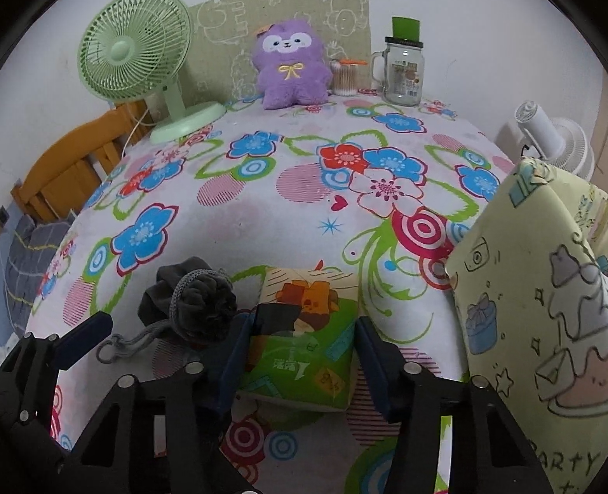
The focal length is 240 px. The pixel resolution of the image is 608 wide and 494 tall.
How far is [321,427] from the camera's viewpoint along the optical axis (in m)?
0.095

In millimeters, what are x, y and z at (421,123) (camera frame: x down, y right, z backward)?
(-198, 184, -310)

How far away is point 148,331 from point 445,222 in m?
0.228

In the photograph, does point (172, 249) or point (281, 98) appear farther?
point (281, 98)

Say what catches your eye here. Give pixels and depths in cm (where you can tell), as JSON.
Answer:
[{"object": "grey drawstring pouch", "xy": [195, 302], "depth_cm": 10.7}, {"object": "flower-patterned bench", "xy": [265, 213], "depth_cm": 19.6}, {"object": "pale yellow gift bag", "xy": [538, 306]}, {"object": "green tissue pack", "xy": [305, 341], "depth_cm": 10.3}]

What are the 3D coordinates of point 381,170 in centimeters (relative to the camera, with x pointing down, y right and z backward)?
(-7.8, 7.8, -22.4)

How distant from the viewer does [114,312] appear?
147 mm

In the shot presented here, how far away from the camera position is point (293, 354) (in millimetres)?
99

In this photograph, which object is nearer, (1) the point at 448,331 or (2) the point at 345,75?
(1) the point at 448,331

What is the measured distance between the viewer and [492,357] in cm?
7.5

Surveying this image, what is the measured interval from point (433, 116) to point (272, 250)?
1.268ft

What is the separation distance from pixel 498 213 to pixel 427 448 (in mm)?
95

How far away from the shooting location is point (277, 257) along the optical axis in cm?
16.6

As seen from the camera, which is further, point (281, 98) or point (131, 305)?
point (281, 98)

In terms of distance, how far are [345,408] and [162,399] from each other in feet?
0.250

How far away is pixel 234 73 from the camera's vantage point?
42.5 cm

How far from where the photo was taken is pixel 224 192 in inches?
8.79

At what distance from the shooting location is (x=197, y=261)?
13.6 centimetres
